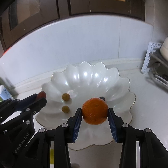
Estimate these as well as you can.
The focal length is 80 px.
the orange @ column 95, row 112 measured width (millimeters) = 39
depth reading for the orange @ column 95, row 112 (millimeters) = 110
